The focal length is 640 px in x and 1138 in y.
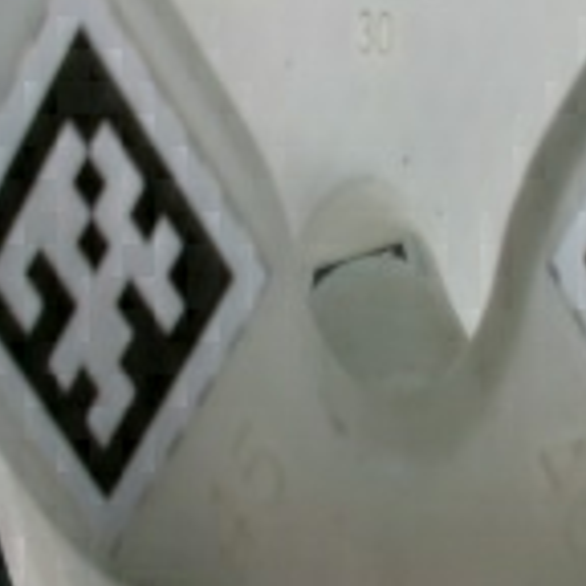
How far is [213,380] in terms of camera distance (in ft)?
0.22

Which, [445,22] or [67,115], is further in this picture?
[445,22]

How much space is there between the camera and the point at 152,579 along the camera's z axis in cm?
7.2

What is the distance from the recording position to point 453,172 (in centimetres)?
16.8

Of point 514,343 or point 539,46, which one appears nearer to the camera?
point 514,343

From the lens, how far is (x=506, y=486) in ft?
0.22

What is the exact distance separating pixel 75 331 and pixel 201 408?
0.50 inches

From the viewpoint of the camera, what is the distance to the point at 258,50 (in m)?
0.17

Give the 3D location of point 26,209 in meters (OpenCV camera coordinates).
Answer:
(-0.025, -0.004, 0.063)

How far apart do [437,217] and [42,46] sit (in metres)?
0.13

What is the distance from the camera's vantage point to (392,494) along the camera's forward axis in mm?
68

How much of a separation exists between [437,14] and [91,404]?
121 mm

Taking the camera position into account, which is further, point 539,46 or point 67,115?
point 539,46

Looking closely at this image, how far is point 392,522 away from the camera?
0.226 ft

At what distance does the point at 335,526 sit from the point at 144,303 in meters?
0.02

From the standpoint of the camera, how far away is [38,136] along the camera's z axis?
0.204 feet

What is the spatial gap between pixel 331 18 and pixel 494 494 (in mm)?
111

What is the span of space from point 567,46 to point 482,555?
11.8 cm

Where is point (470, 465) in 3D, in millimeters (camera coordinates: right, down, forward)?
(19, 10, 67)

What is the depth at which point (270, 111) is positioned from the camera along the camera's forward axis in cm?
17.0

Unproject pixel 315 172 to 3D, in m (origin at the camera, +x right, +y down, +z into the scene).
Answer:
(0.006, -0.018, 0.171)
